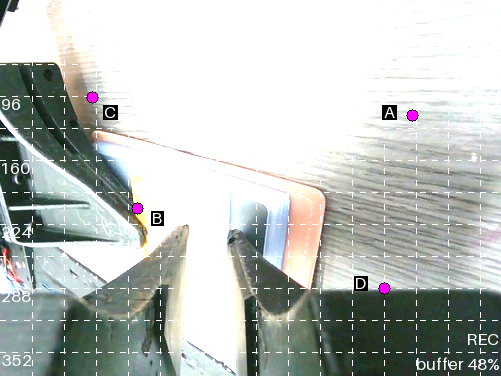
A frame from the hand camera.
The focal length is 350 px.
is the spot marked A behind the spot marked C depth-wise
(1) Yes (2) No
(2) No
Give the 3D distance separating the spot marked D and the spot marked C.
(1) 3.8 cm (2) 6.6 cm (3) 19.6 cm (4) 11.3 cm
(3) 19.6 cm
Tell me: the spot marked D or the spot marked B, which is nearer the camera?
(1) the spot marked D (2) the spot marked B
(1) the spot marked D
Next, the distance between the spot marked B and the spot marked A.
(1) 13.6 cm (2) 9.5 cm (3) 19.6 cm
(1) 13.6 cm
